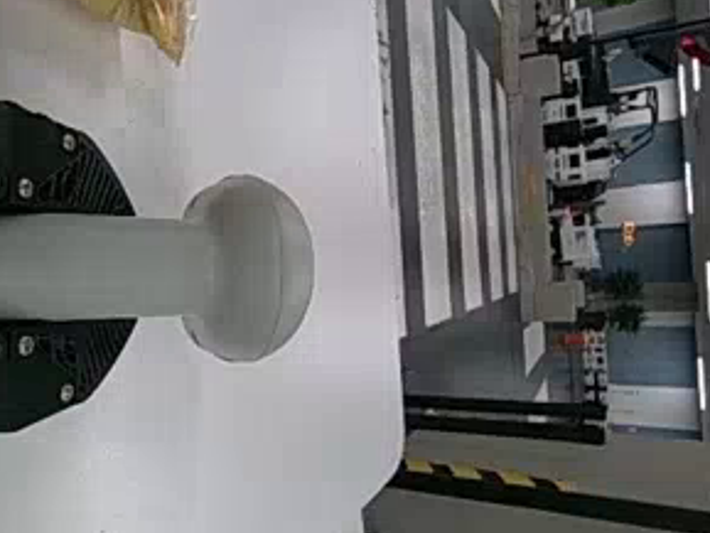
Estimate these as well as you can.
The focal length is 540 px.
the surface at (502, 67) z-depth (m) = 5.9
the surface at (499, 310) camera distance (m) = 5.2
depth at the surface at (47, 23) (m) = 0.2
closest to lens, the surface at (77, 42) or the surface at (662, 408) = surface at (77, 42)
Distance (the surface at (335, 517), the surface at (47, 23)) (m) = 0.4
straight-line distance the surface at (77, 42) to the surface at (497, 337) (m) = 5.0
3D distance between the surface at (499, 310) and the surface at (502, 67) (m) = 2.7
